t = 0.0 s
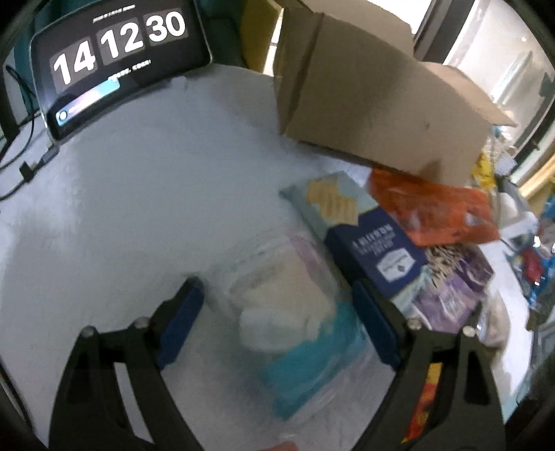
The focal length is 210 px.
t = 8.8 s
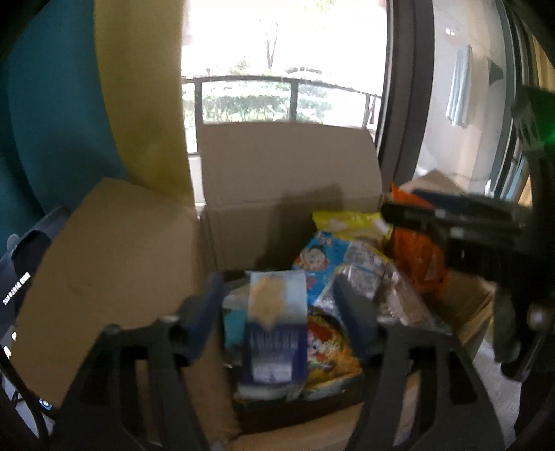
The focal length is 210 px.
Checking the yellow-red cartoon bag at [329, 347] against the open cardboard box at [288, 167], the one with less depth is the yellow-red cartoon bag.
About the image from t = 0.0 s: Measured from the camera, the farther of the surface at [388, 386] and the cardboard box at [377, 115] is the cardboard box at [377, 115].
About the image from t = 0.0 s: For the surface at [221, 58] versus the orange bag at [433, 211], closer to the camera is the orange bag at [433, 211].
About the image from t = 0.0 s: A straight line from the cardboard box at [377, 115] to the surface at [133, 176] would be 8 inches long.
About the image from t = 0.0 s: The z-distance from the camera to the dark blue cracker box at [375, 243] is 5 inches.
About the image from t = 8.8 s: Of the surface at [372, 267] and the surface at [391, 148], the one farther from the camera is the surface at [391, 148].
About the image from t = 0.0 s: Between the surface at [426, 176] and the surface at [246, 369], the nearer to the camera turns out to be the surface at [246, 369].
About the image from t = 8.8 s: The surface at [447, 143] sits 48 inches from the camera.
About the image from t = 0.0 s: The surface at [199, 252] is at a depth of 5 inches.
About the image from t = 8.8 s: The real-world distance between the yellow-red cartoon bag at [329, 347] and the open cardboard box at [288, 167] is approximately 9 inches.
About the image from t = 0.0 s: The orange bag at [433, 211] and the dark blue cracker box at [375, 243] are 3 inches apart.
